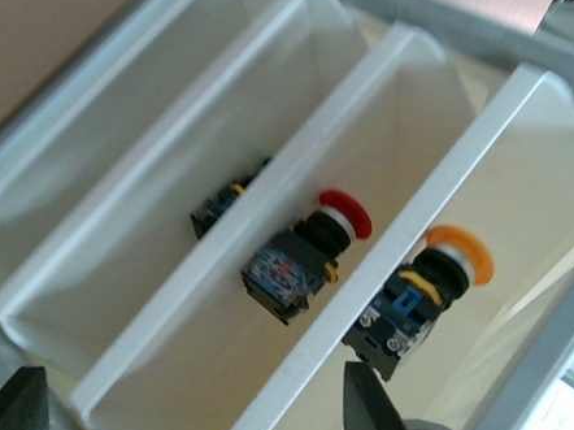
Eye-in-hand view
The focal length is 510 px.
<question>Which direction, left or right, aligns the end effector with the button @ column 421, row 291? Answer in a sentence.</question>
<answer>To reach the button @ column 421, row 291, the hand has to go right.</answer>
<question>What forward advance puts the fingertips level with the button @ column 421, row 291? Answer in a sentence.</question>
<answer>Depth-wise, along the approach, the button @ column 421, row 291 lies in front of the fingers by 0.076 m.</answer>
